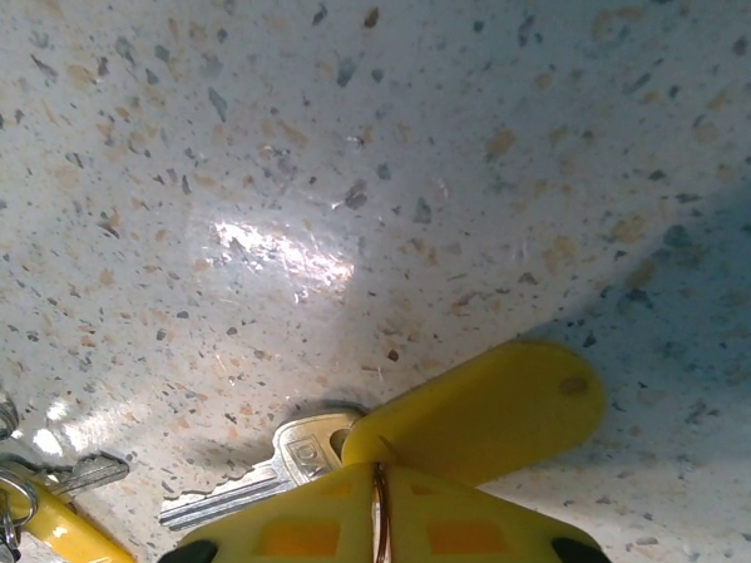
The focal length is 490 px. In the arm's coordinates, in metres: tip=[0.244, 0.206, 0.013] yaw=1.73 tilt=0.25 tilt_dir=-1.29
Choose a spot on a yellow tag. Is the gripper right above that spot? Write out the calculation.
Yellow tag: at (485, 406)
Going straight down, the gripper lands at: (387, 470)
Offset right in the picture ~ 0.018 m
Offset up in the picture ~ 0.021 m
Picture right, in the arm's axes = (cos(yaw), sin(yaw)) = (cos(1.73), sin(1.73)) = (-0.159, 0.987)
Picture up, in the arm's axes = (-sin(yaw), cos(yaw)) = (-0.987, -0.159)
Move = offset right * picture right + offset up * picture up = 0.018 * (-0.159, 0.987) + 0.021 * (-0.987, -0.159) = (-0.024, 0.014) m
New position = tip + move = (0.244, 0.206) + (-0.024, 0.014) = (0.220, 0.220) m
Distance to move = sqrt((-0.024)**2 + 0.014**2) = 0.028 m
Lined up (within 0.02 m)? 0.028 >= 0.02, so no
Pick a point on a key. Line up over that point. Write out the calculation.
Key: at (262, 477)
Going straight down, the gripper lands at: (387, 470)
Offset right in the picture ~ -0.028 m
Offset up in the picture ~ -0.010 m
Picture right, in the arm's axes = (cos(yaw), sin(yaw)) = (cos(1.73), sin(1.73)) = (-0.159, 0.987)
Picture up, in the arm's axes = (-sin(yaw), cos(yaw)) = (-0.987, -0.159)
Move = offset right * picture right + offset up * picture up = -0.028 * (-0.159, 0.987) + (-0.010) * (-0.987, -0.159) = (0.014, -0.026) m
New position = tip + move = (0.244, 0.206) + (0.014, -0.026) = (0.258, 0.180) m
Distance to move = sqrt(0.014**2 + (-0.026)**2) = 0.030 m
Lined up already (within 0.02 m)? 0.030 >= 0.02, so no
